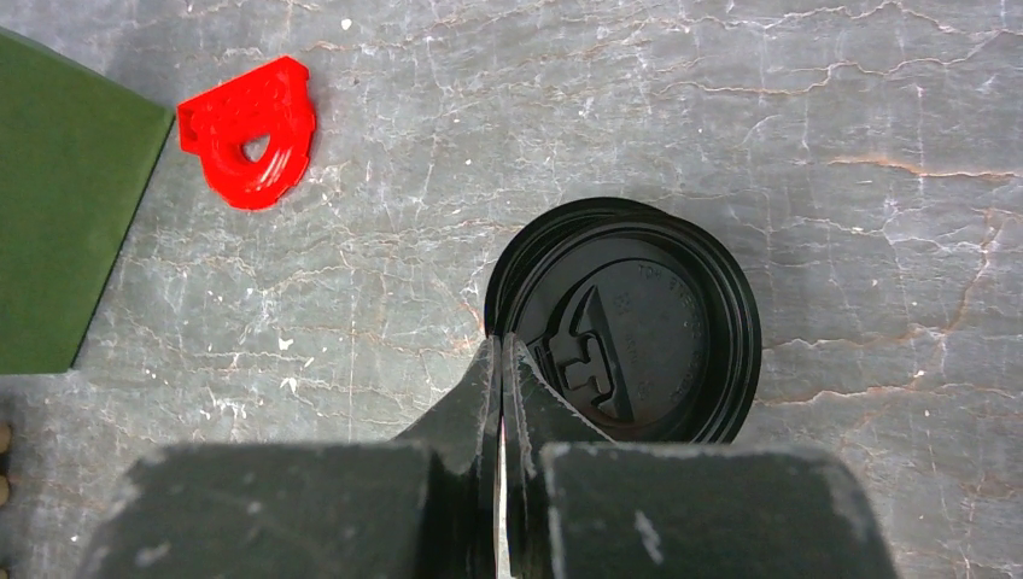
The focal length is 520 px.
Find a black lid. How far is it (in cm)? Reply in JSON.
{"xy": [619, 292], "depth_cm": 16.7}
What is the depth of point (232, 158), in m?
0.338
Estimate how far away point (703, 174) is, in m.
0.233
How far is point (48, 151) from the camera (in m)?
0.326
